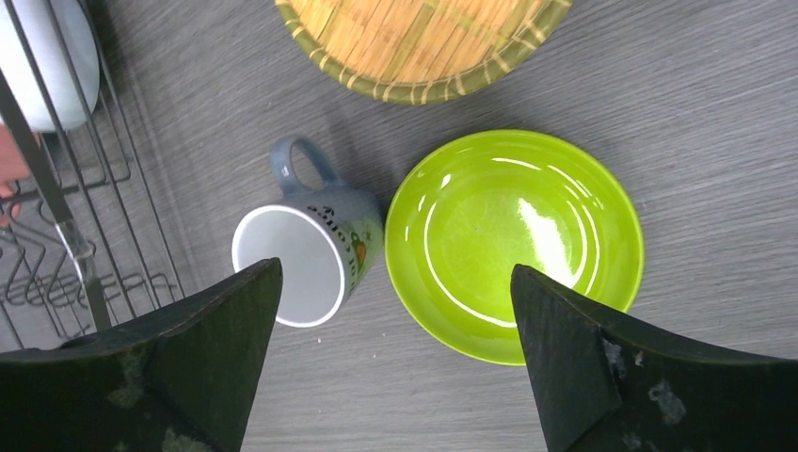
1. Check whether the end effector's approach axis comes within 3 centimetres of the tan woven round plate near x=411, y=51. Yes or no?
yes
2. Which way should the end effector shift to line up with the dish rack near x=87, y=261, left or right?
left
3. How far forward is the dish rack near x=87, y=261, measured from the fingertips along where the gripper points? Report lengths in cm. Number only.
5.7
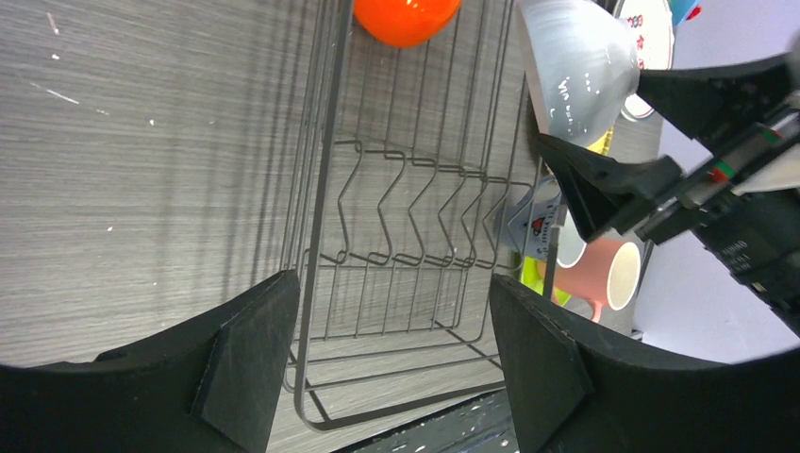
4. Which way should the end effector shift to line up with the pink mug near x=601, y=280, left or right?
right
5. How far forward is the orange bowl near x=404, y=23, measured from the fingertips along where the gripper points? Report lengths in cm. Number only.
23.0
